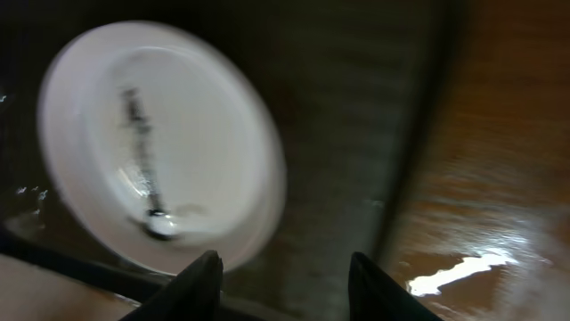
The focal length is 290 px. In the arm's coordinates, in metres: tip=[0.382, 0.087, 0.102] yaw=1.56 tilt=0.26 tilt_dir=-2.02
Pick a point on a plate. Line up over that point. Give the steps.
Plate: pixel (215, 147)
Where the gripper would land: (320, 161)
Error right in the picture ~ -0.078 m
Error up in the picture ~ 0.003 m
Picture right, in the arm's axes = (cos(yaw), sin(yaw)) = (cos(1.56), sin(1.56)) = (0.011, 1.000)
Picture up, in the arm's axes = (-sin(yaw), cos(yaw)) = (-1.000, 0.011)
Move = error right * picture right + error up * picture up = -0.078 * (0.011, 1.000) + 0.003 * (-1.000, 0.011) = (-0.004, -0.078) m
Target = tip + move = (0.382, 0.087) + (-0.004, -0.078) = (0.378, 0.009) m
Distance to move = sqrt((-0.004)**2 + (-0.078)**2) = 0.078 m
Already lined up (within 0.02 m)? 0.078 >= 0.02, so no
